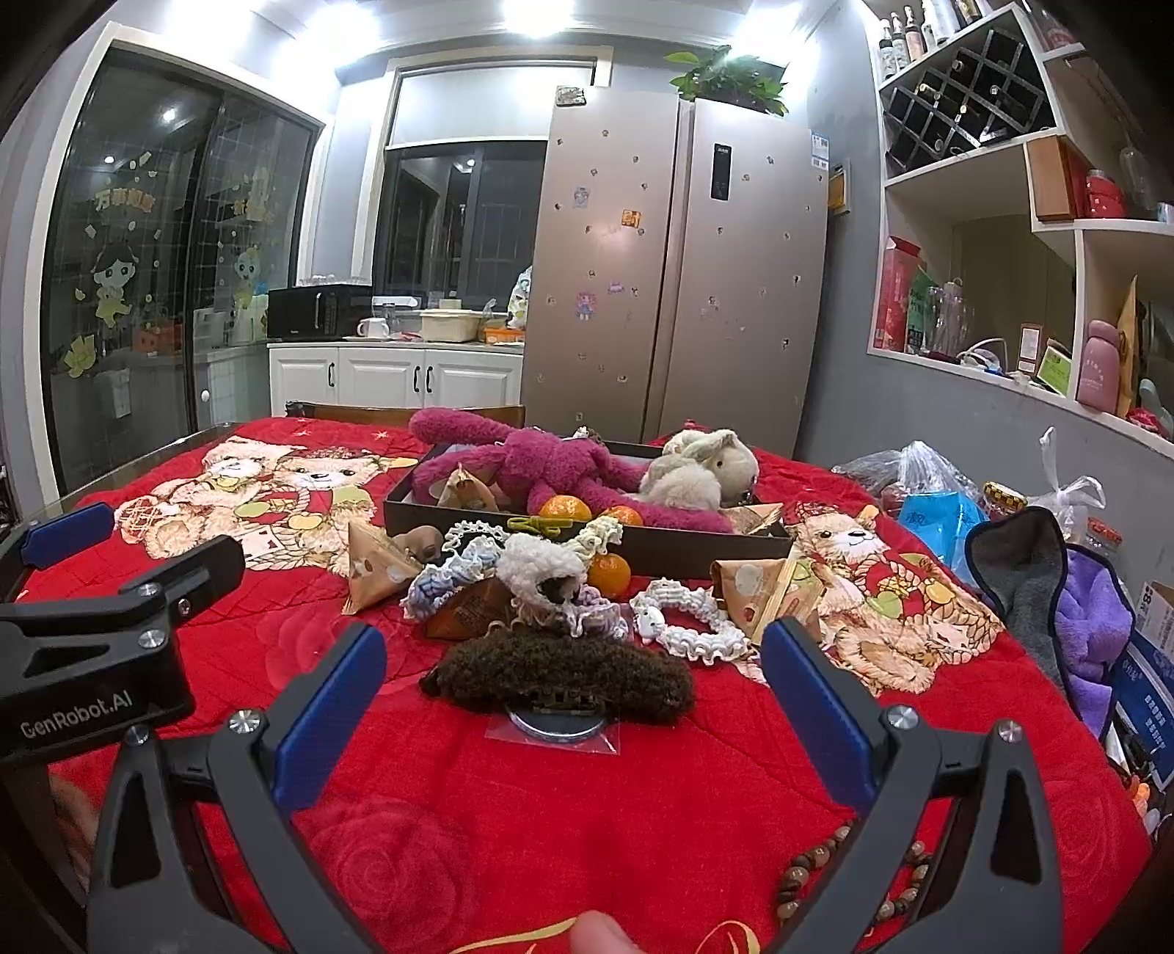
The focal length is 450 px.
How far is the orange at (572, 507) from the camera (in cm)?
33.3
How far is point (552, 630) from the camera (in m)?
0.20
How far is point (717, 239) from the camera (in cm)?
113.4
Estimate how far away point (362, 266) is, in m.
1.96
